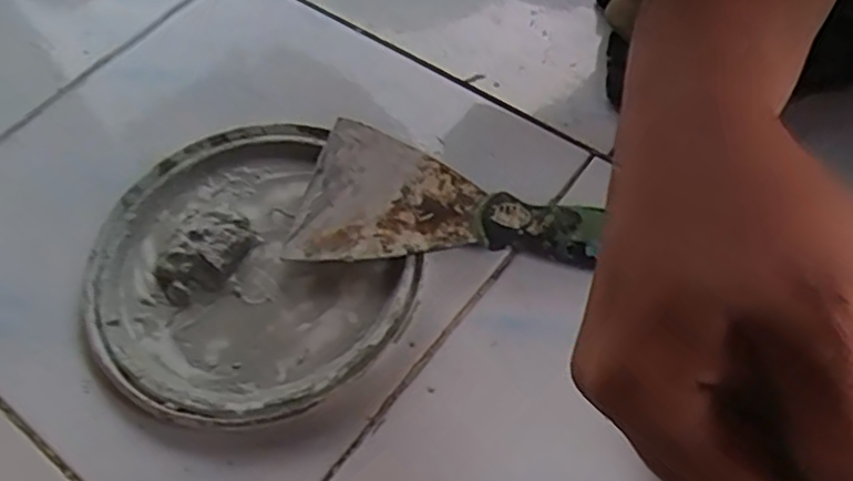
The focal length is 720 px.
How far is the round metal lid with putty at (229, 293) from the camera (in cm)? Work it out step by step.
Edge pixels: (85, 270), (422, 270)
Physical size ≈ 17.6 cm
Apparent size = 422 - 85 = 337 px
Distance from the camera = focal length · physical size / apparent size = 720 · 17.6 / 337 = 37.6 cm
